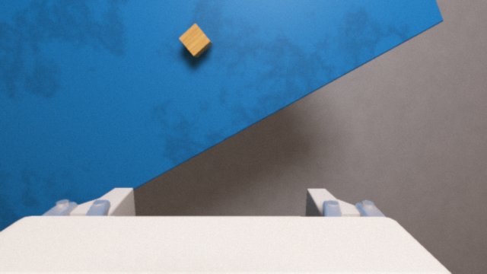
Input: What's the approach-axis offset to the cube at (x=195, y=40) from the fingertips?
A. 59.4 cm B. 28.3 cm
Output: B
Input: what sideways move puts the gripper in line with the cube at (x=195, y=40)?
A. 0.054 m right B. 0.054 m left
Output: B
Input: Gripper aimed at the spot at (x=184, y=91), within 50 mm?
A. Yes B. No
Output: B
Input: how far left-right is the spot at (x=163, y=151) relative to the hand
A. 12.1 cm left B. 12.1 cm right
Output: A
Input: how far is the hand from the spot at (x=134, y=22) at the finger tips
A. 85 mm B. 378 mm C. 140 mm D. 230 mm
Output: B
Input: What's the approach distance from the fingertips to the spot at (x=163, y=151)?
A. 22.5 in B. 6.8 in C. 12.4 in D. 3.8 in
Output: C
